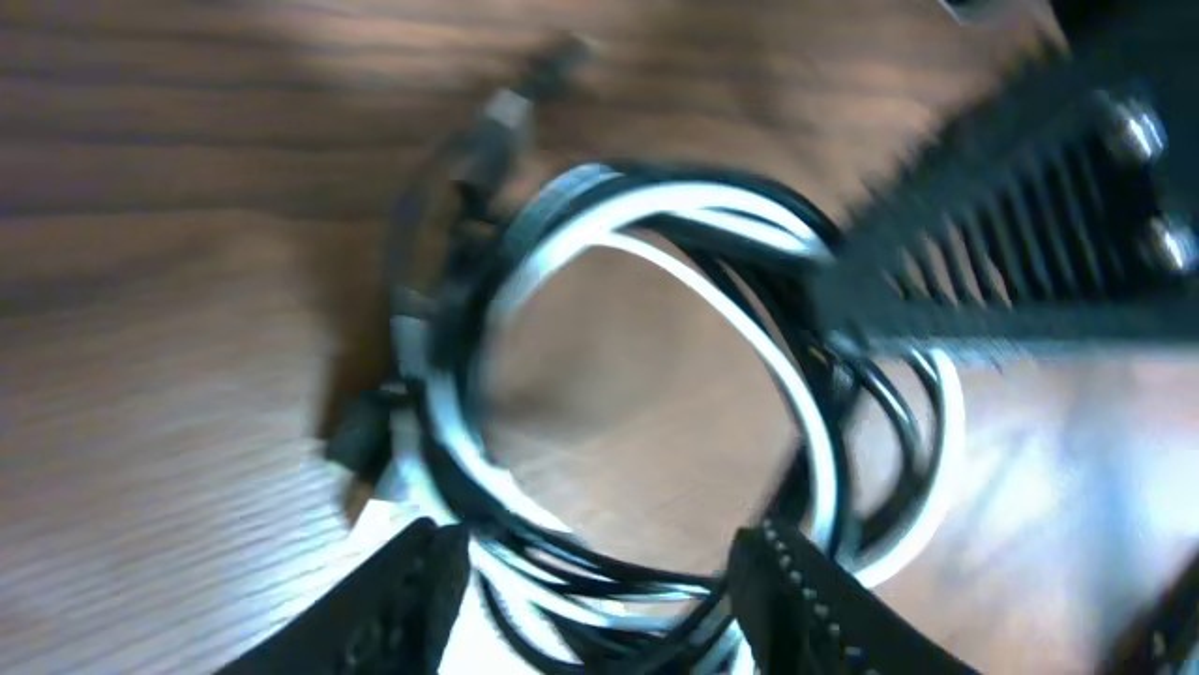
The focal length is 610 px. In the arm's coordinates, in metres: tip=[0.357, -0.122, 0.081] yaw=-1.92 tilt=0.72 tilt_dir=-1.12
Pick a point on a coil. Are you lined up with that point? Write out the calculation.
Coil: at (636, 374)
Going straight down, the gripper lands at: (482, 493)
Gap right in the picture ≈ 0.069 m
Gap up in the picture ≈ 0.026 m
Picture right, in the arm's axes = (cos(yaw), sin(yaw)) = (cos(-1.92), sin(-1.92)) = (-0.342, -0.940)
Picture up, in the arm's axes = (-sin(yaw), cos(yaw)) = (0.940, -0.342)
Move = gap right × picture right + gap up × picture up = 0.069 × (-0.342, -0.940) + 0.026 × (0.940, -0.342) = (0.001, -0.074) m
Goal = tip + move = (0.357, -0.122) + (0.001, -0.074) = (0.358, -0.196) m
Distance to move = √(0.001² + (-0.074)²) = 0.074 m
Lined up (within 0.02 m)? 0.074 ≥ 0.02, so no
